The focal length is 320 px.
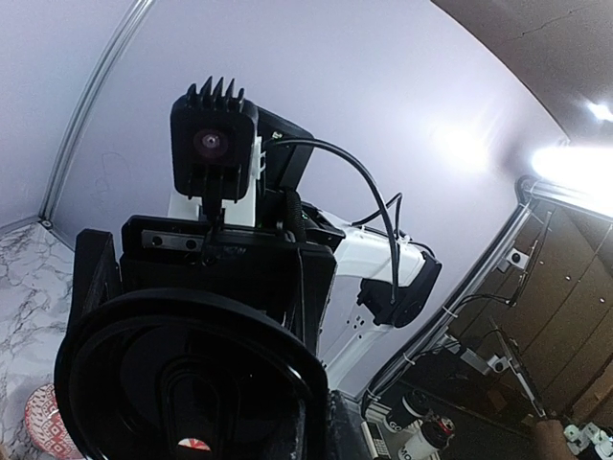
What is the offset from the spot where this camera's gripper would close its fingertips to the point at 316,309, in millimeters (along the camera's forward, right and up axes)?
(55, 1, 20)

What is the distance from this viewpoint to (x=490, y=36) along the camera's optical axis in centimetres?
152.7

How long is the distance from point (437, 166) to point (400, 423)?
26.33 inches

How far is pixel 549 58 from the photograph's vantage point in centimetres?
140.7

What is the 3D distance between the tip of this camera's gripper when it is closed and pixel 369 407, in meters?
0.838

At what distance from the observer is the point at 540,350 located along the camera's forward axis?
2.724 m

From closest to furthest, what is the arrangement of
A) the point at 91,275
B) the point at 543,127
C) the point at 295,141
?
the point at 91,275, the point at 295,141, the point at 543,127

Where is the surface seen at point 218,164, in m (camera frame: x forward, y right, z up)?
(0.137, -0.042, 0.032)

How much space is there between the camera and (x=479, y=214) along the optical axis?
0.695 m

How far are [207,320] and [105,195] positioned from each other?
2.572 ft

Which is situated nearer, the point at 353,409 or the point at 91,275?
the point at 91,275

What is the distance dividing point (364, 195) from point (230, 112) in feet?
1.901

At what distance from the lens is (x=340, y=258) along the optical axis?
325 mm

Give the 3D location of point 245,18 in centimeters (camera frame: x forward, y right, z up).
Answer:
(58.0, -14.4, 46.9)

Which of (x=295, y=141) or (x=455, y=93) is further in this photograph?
(x=455, y=93)

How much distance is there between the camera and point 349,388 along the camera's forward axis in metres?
0.823

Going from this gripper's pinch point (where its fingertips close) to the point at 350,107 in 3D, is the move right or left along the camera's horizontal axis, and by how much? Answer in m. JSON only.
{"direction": "right", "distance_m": 0.077}

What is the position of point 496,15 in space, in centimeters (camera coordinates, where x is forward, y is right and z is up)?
(136.4, 106.8, 127.9)

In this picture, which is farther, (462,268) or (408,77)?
(462,268)

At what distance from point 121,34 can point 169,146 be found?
1.012 ft

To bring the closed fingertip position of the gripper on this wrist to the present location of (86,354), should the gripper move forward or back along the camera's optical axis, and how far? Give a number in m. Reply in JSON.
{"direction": "back", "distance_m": 0.019}

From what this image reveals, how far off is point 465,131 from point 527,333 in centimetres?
297.2

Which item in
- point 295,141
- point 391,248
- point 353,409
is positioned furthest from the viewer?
point 353,409

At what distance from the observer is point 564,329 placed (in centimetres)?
268.0

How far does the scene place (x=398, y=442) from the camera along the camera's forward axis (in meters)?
0.725

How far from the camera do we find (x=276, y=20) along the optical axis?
1.912 feet

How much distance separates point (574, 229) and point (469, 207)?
2.735m
